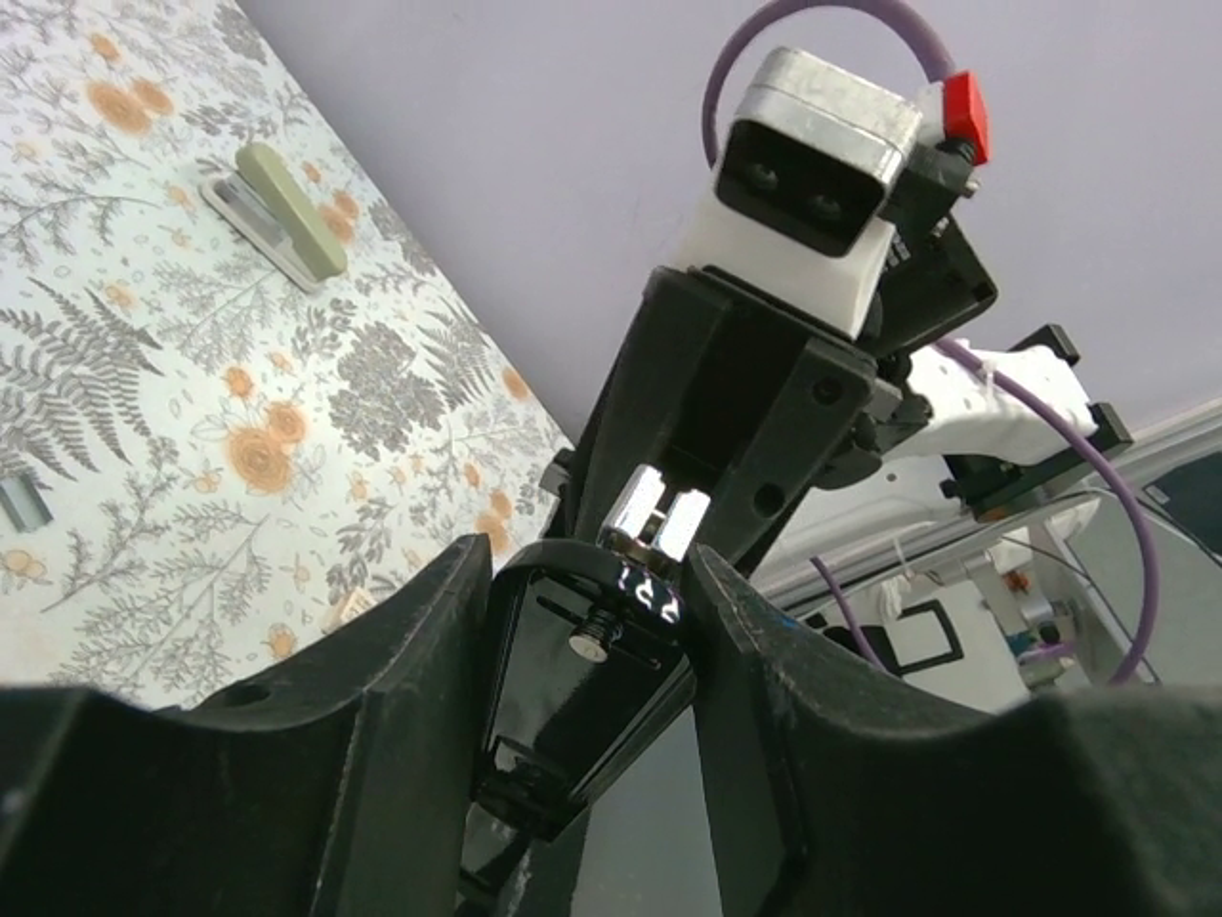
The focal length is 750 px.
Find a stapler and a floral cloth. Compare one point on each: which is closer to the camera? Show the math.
Stapler: at (260, 199), depth: about 54.8 cm
Floral cloth: at (249, 449), depth: about 46.0 cm
Compare the depths: 46.0 < 54.8
Closer to the camera: floral cloth
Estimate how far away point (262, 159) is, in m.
0.517
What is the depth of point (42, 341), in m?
0.381
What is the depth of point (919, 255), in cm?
25.3
